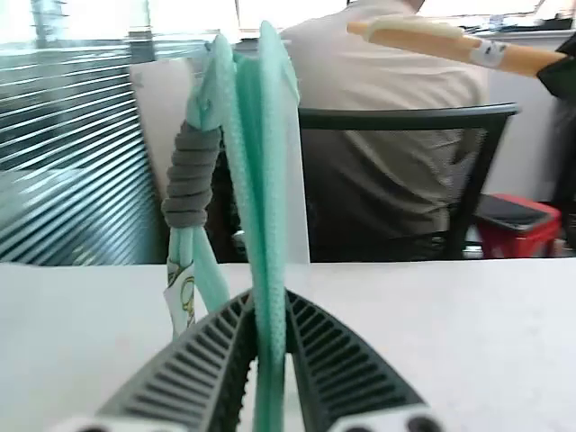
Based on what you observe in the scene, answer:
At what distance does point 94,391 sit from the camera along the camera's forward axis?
39.2cm

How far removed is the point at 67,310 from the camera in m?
0.513

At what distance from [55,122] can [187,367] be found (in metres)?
0.867

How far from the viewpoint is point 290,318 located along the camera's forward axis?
11.5 centimetres

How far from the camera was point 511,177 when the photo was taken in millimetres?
2256

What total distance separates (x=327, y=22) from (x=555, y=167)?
1.965 m

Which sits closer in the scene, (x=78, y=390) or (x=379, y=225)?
(x=78, y=390)

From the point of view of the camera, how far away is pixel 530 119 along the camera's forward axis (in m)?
2.113

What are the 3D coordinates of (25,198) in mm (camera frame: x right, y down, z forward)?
(-478, -32, 742)

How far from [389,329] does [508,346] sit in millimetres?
119

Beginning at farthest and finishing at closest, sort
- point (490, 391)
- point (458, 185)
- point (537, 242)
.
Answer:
point (537, 242), point (458, 185), point (490, 391)

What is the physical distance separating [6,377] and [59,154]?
0.526 m

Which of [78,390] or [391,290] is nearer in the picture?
[78,390]

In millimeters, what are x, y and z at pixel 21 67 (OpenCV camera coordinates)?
(-479, -265, 727)

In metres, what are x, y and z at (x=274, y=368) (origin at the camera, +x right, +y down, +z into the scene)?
(-0.004, 0.043, 0.114)

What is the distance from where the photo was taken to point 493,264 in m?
0.564

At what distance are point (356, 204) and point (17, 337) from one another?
1.799 feet

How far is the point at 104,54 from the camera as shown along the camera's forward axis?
3.115 ft

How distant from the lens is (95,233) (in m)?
0.914

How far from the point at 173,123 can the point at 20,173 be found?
48.9 centimetres

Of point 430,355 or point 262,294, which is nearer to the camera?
point 262,294

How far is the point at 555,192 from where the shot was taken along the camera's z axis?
7.387 ft

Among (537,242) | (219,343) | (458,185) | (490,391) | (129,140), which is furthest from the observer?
(537,242)
